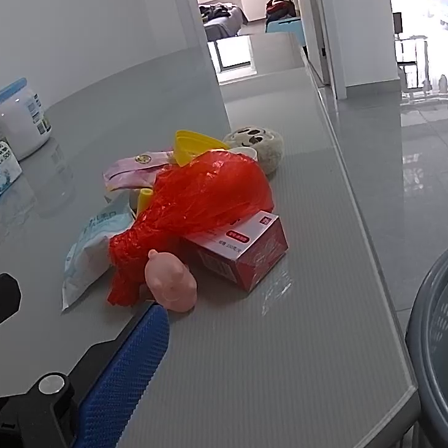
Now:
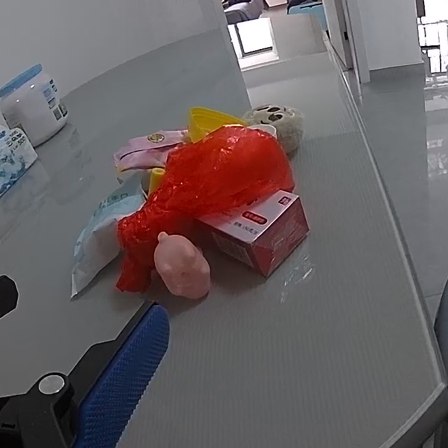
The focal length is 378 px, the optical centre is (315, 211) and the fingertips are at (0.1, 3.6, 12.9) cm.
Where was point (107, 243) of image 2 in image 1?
[98, 259]
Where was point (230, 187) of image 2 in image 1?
[215, 208]
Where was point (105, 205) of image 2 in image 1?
[95, 223]
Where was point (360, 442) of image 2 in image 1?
[339, 441]
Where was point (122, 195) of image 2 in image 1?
[110, 213]
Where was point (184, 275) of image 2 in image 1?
[172, 290]
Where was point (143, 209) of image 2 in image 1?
[133, 228]
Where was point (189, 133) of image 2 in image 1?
[175, 155]
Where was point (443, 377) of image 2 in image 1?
[414, 384]
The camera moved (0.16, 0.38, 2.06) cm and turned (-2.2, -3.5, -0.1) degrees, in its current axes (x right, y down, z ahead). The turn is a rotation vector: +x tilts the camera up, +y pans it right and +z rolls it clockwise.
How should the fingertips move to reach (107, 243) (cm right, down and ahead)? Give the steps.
Same point in image 1: (98, 259)
Lens distortion: too large to triangulate
Depth ≈ 27.4 cm
Right of the camera ≈ -17.0 cm
Down from the camera ≈ 2.6 cm
From the fingertips = (right, down, depth) - fingertips = (-17.0, 2.6, 27.4) - (0.1, 3.6, 12.9) = (-17.1, -1.0, 14.5) cm
Between the fingers? no
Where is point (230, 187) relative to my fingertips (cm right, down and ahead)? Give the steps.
Same point in image 1: (215, 208)
Lens distortion: small
Without the rotation = (215, 208) rotated by (2.2, 3.5, 0.1) degrees = (239, 193)
Shift in x = 239 - 230 = 9 px, too small to triangulate
Depth ≈ 25.0 cm
Right of the camera = (x - centre x) · depth / focal length = (230 - 315) · 25.0 / 378 = -5.6 cm
Down from the camera = (y - centre y) · depth / focal length = (187 - 211) · 25.0 / 378 = -1.6 cm
From the fingertips = (right, down, depth) - fingertips = (-5.6, -1.6, 25.0) - (0.1, 3.6, 12.9) = (-5.7, -5.2, 12.1) cm
Between the fingers? no
